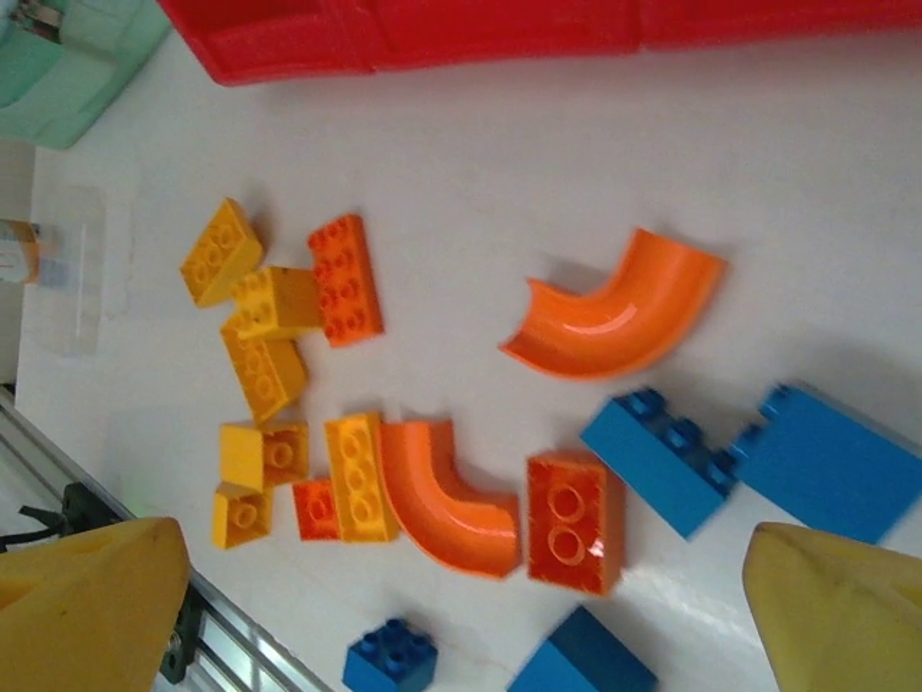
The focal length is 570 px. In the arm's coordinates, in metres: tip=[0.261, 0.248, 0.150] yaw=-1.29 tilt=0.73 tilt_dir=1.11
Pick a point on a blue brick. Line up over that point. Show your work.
Blue brick: pixel (651, 447)
Where the gripper would land: (647, 450)
Error right in the image ≈ 0.002 m
Error up in the image ≈ 0.002 m
Image right, in the arm's axes = (cos(yaw), sin(yaw)) = (cos(-1.29), sin(-1.29)) = (0.277, -0.961)
Image up, in the arm's axes = (-sin(yaw), cos(yaw)) = (0.961, 0.277)
Move = error right × image right + error up × image up = 0.002 × (0.277, -0.961) + 0.002 × (0.961, 0.277) = (0.002, -0.001) m
New position = tip + move = (0.261, 0.248) + (0.002, -0.001) = (0.263, 0.247) m
Distance to move = √(0.002² + (-0.001)²) = 0.002 m
Lined up already (within 0.02 m)? 0.002 < 0.02, so yes
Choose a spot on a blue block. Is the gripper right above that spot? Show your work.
Blue block: pixel (817, 462)
Where the gripper would land: (647, 450)
Error right in the image ≈ 0.046 m
Error up in the image ≈ 0.002 m
Image right, in the arm's axes = (cos(yaw), sin(yaw)) = (cos(-1.29), sin(-1.29)) = (0.277, -0.961)
Image up, in the arm's axes = (-sin(yaw), cos(yaw)) = (0.961, 0.277)
Move = error right × image right + error up × image up = 0.046 × (0.277, -0.961) + 0.002 × (0.961, 0.277) = (0.015, -0.044) m
New position = tip + move = (0.261, 0.248) + (0.015, -0.044) = (0.276, 0.204) m
Distance to move = √(0.015² + (-0.044)²) = 0.046 m
Lined up (within 0.02 m)? 0.046 ≥ 0.02, so no
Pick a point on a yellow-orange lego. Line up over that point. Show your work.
Yellow-orange lego: pixel (225, 253)
Where the gripper would land: (647, 450)
Error right in the image ≈ -0.244 m
Error up in the image ≈ 0.087 m
Image right, in the arm's axes = (cos(yaw), sin(yaw)) = (cos(-1.29), sin(-1.29)) = (0.277, -0.961)
Image up, in the arm's axes = (-sin(yaw), cos(yaw)) = (0.961, 0.277)
Move = error right × image right + error up × image up = -0.244 × (0.277, -0.961) + 0.087 × (0.961, 0.277) = (0.016, 0.259) m
New position = tip + move = (0.261, 0.248) + (0.016, 0.259) = (0.277, 0.507) m
Distance to move = √(0.016² + 0.259²) = 0.259 m
Lined up already (within 0.02 m)? 0.259 ≥ 0.02, so no
